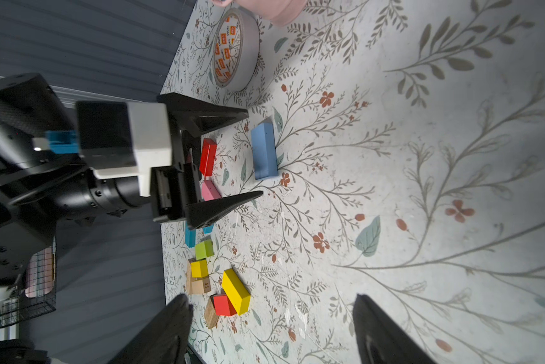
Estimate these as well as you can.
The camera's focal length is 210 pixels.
With respect to the gripper tips, the lateral displacement of the tape roll is 8.0 cm to the left.
Before approaching the light blue block at (262, 134), the arm must first move 1.5 cm to the left and 2.7 cm up.
For the fingertips to be even with the tape roll, the arm must advance 31.2 cm.
